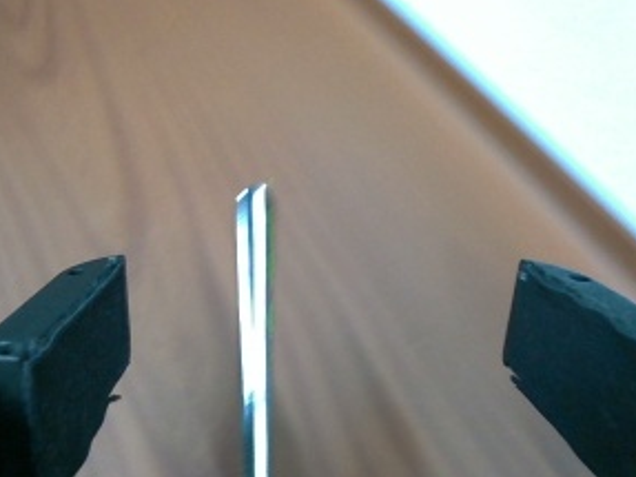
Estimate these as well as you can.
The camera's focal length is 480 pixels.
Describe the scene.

A thin, shiny silver strip lies on a brown wood-grain surface, running out of the bottom of the view between two dark gripper fingers. The surface's edge crosses the upper right, with a bright, pale area beyond it. The picture is somewhat blurry.

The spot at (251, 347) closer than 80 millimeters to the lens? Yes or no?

no

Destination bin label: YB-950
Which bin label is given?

YB-950

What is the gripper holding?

It doesn't appear to be holding anything.

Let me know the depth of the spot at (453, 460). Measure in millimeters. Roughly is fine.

approximately 130 millimeters

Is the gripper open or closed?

The gripper is open, with a wide gap between its fingers.

